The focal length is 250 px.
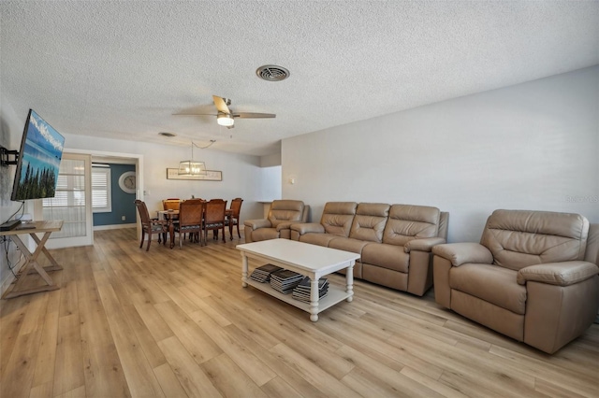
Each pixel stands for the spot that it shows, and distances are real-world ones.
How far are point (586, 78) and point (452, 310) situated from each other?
2516mm

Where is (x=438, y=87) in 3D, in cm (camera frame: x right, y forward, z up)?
(155, 275, 125)

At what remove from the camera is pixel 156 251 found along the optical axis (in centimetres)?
453

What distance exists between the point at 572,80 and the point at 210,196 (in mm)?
6836

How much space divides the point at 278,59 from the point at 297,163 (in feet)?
10.2

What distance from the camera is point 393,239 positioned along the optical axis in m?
3.25

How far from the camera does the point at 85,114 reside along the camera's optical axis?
11.8 ft

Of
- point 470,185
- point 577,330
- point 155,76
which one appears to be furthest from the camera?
point 470,185

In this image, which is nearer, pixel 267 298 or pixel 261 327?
pixel 261 327

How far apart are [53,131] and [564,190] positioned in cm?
576

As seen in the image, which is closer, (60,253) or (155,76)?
(155,76)

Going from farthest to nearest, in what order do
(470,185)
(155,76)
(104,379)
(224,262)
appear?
(224,262), (470,185), (155,76), (104,379)

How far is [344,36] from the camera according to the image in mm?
1843

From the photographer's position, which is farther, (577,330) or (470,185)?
(470,185)

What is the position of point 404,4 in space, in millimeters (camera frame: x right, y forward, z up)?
(651, 1523, 1207)

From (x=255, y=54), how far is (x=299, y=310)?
2.32 m

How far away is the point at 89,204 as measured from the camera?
4969mm

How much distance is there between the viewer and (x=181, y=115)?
353 cm

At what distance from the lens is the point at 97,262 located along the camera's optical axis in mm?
3863

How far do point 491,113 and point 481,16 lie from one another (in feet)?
5.09

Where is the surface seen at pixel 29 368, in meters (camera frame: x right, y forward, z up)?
(-1.68, 1.53, -1.06)

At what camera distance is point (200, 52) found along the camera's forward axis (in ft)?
6.70

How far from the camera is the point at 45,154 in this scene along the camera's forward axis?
2.92 m
